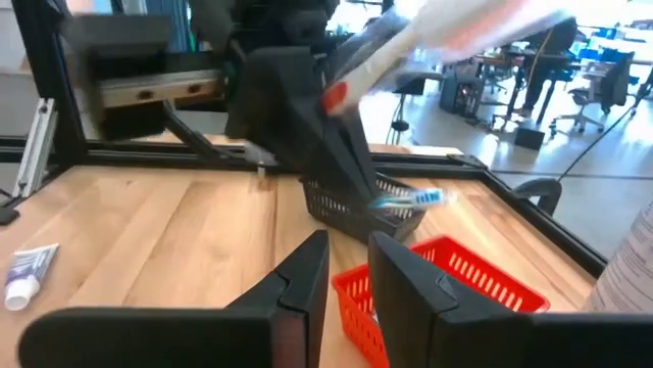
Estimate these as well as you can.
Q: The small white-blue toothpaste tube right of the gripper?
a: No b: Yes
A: a: No
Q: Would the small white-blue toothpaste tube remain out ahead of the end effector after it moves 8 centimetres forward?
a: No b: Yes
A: b: Yes
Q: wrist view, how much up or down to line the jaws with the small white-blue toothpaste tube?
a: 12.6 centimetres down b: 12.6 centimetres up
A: a: 12.6 centimetres down
